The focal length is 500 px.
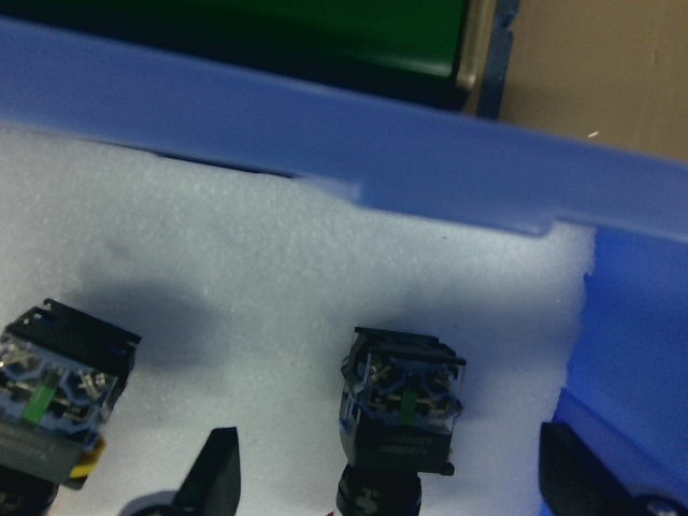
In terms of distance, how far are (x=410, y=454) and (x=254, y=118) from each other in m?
0.134

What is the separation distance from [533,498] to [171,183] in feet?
0.612

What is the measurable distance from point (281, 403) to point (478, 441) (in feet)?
0.263

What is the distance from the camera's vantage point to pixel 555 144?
0.071 meters

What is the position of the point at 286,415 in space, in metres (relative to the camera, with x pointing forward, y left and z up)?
(0.183, 0.022, -0.057)

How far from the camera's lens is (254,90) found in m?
0.063

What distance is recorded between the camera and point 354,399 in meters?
0.167

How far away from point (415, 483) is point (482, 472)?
1.63 inches

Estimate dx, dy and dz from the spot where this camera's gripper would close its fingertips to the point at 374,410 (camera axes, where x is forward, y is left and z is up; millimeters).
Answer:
(2, 3, 8)

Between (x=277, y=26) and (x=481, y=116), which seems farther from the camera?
(x=481, y=116)

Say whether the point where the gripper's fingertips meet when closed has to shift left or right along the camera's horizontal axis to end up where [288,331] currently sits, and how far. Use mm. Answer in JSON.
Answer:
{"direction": "left", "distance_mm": 33}

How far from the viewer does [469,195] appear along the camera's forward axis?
70 millimetres

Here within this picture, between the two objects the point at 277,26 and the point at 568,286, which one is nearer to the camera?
the point at 277,26

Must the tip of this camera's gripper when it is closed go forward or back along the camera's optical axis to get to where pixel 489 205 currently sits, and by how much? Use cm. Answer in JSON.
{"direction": "back", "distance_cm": 8.9}

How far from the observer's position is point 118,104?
6.1 cm

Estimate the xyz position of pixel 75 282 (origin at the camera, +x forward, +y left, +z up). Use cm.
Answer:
(16.4, 8.9, -0.7)

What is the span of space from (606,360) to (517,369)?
32 mm

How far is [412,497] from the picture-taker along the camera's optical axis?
6.71 inches

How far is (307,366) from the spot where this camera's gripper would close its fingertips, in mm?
39

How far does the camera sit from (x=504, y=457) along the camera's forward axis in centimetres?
20.0

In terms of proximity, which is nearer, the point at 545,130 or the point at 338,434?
the point at 338,434

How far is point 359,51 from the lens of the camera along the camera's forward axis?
128mm

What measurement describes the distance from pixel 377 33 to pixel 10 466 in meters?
0.160

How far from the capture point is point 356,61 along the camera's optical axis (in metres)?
0.130

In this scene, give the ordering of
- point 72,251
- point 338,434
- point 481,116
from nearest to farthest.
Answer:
point 72,251
point 338,434
point 481,116

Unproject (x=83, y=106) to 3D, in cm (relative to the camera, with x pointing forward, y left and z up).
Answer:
(6.1, 3.2, 1.9)

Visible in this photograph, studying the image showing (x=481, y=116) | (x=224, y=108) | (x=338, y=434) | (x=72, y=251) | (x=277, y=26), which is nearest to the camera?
(x=224, y=108)
